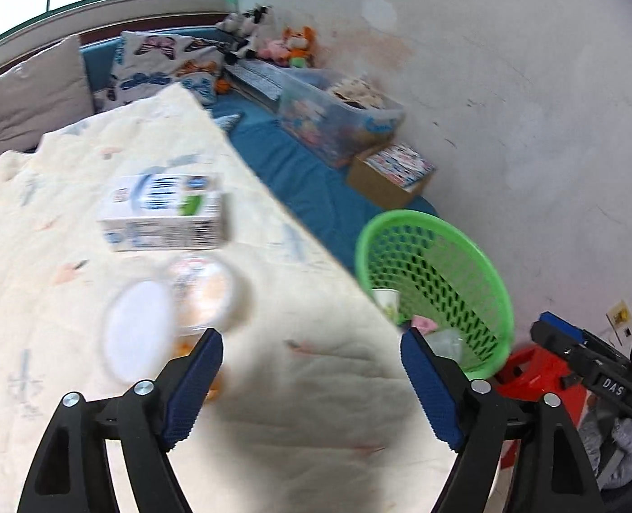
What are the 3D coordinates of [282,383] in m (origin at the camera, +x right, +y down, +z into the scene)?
(-0.024, 0.092, 0.186)

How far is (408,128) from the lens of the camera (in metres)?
0.941

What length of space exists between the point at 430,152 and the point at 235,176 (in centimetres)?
84.6

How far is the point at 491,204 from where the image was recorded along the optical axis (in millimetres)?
808

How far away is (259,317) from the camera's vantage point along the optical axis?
0.213 meters

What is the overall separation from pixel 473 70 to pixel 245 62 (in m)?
1.086

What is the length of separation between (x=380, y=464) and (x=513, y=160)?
914mm

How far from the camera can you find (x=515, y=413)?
58mm

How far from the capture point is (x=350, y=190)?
34.80 inches

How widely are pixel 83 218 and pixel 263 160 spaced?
71.7cm

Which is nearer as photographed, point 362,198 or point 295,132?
point 362,198

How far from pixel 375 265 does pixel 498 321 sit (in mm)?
230

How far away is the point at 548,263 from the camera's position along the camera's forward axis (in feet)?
2.287

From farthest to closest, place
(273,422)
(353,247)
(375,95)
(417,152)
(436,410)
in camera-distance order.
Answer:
1. (417,152)
2. (375,95)
3. (353,247)
4. (273,422)
5. (436,410)

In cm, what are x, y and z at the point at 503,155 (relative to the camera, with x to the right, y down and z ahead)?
(60.9, -32.7, 70.8)

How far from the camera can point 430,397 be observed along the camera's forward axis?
7.9 cm

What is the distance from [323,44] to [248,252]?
4.140 feet

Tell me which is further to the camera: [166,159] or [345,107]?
[345,107]

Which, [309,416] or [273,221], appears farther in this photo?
[273,221]

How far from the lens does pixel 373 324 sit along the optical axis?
23.6 centimetres

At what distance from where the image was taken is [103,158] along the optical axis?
0.912ft

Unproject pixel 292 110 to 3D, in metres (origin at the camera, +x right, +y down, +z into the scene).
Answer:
(-0.085, -0.557, 0.953)

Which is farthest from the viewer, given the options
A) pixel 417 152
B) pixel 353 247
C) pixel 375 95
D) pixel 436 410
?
pixel 417 152
